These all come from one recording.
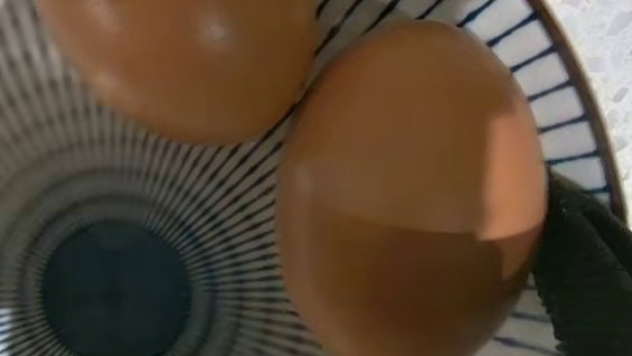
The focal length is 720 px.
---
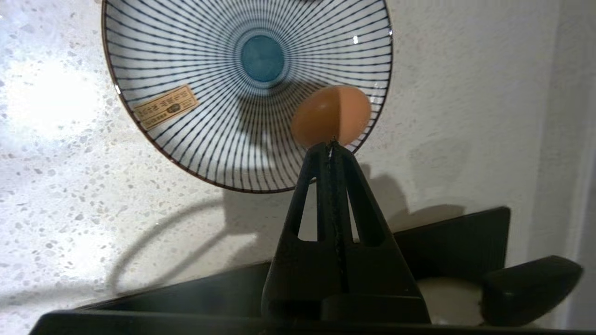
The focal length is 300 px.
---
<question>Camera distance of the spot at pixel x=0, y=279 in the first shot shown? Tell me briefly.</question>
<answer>About 146 mm.</answer>
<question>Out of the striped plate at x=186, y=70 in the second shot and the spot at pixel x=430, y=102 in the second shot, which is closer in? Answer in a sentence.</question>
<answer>The striped plate at x=186, y=70 in the second shot is nearer the lens.</answer>
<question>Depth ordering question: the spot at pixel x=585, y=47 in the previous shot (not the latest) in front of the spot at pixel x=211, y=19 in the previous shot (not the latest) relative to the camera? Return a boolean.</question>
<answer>False</answer>
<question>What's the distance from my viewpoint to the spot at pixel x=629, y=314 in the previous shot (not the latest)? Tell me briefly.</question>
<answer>Maybe 99 mm.</answer>
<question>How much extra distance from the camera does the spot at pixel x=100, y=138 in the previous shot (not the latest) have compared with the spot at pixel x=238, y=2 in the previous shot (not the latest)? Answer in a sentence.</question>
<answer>Depth difference is 34 mm.</answer>
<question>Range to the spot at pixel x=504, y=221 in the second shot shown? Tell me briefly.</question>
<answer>335 mm, roughly.</answer>
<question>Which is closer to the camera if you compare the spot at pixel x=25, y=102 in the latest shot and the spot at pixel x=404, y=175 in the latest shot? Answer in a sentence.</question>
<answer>That would be the spot at pixel x=25, y=102 in the latest shot.</answer>
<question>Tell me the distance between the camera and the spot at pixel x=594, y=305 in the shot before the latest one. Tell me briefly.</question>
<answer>About 106 mm.</answer>
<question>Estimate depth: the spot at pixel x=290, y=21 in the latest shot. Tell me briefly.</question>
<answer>201 mm, roughly.</answer>
